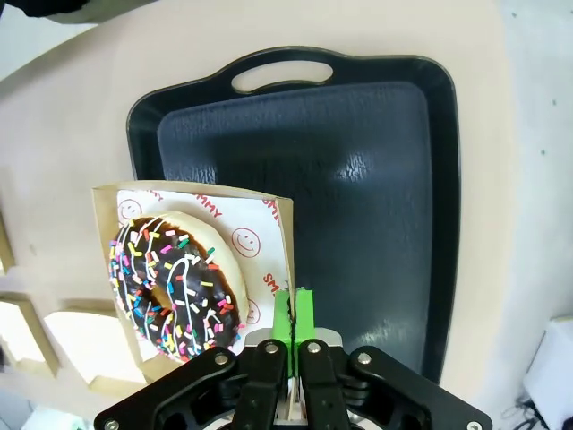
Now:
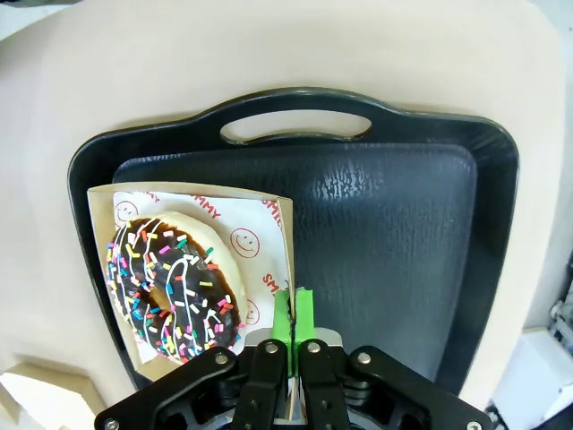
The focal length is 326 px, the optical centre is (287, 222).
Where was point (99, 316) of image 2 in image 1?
hidden
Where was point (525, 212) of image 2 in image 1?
[486, 137]
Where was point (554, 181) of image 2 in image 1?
[510, 110]
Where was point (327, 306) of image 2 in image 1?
[321, 217]
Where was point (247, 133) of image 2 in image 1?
[251, 85]
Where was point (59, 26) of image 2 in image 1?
[116, 26]
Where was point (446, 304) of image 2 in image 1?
[425, 218]
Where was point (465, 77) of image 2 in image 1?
[408, 34]
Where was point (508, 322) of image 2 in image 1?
[494, 245]
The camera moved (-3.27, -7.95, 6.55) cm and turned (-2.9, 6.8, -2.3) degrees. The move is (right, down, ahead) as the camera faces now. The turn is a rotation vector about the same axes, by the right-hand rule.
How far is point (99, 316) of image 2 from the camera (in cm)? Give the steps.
Same point in image 1: hidden, so can't triangulate
Depth ~ 23.8 cm
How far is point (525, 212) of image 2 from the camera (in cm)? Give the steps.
Same point in image 1: (486, 137)
Lens distortion: too large to triangulate
Depth ~ 21.3 cm
